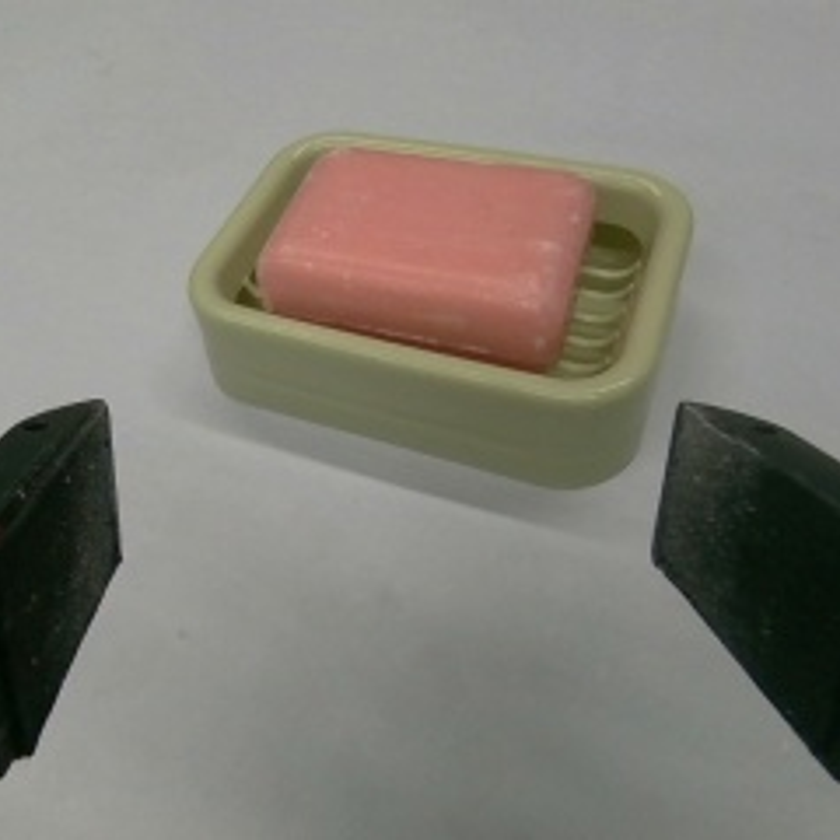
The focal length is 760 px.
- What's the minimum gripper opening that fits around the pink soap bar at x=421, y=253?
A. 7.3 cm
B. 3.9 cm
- A.
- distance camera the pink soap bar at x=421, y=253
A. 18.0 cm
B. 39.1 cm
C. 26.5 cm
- A.
